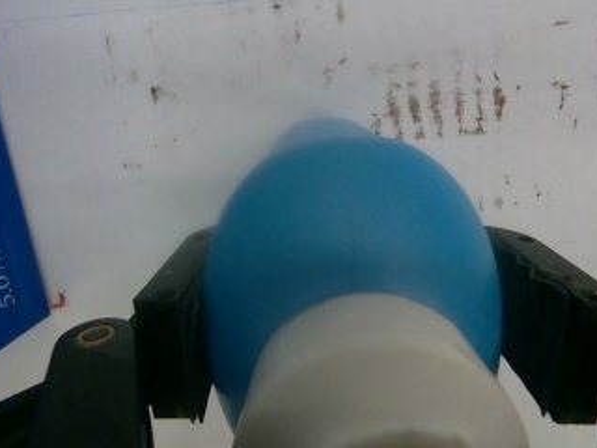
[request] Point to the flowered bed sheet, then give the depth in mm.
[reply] Not in frame.
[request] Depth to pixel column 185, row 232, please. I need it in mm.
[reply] Around 233 millimeters.
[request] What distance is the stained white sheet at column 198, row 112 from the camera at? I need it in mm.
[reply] Around 217 millimeters.
